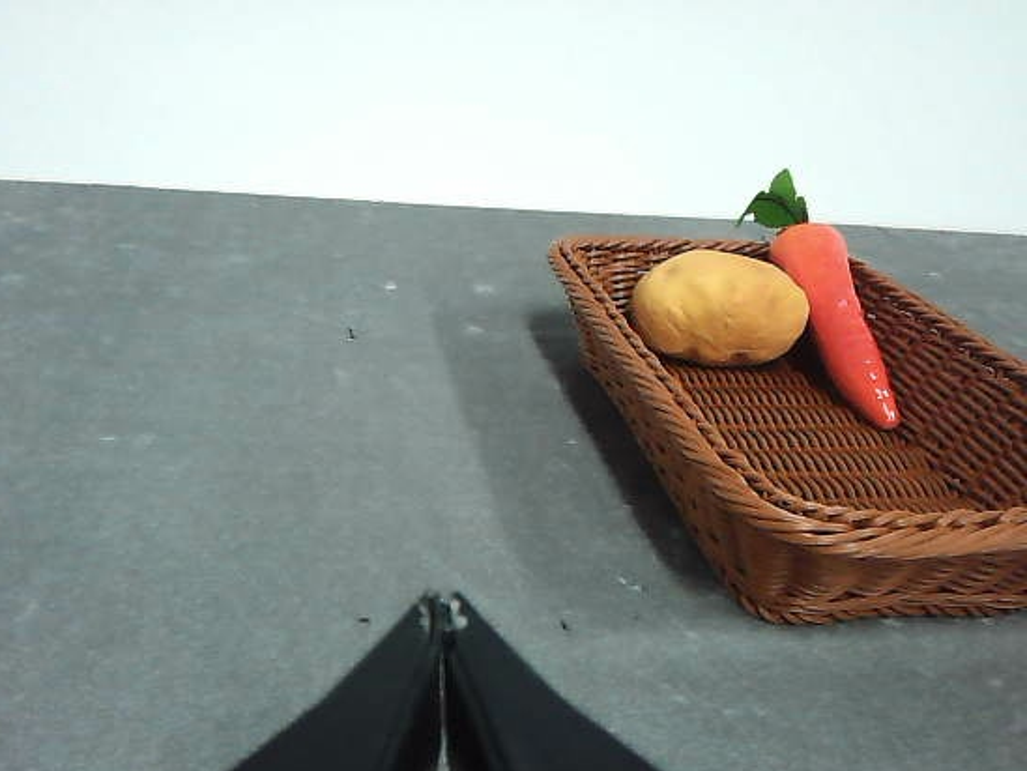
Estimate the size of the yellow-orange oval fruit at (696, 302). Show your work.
Physical size ≈ 9.0 cm
Edge pixels: (637, 288), (802, 329)
Apparent size = √((802 - 637)² + (329 - 288)²) = 170 px
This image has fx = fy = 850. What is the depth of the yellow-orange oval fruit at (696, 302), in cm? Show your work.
Depth = focal length × physical size / apparent size = 850 × 9.0 / 170 = 45.0 cm
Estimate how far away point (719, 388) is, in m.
0.456
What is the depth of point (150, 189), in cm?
70.3
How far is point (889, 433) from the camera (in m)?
0.429
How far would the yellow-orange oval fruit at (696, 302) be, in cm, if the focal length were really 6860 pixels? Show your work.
Depth = focal length × physical size / apparent size = 6860 × 9.0 / 170 = 363.2 cm
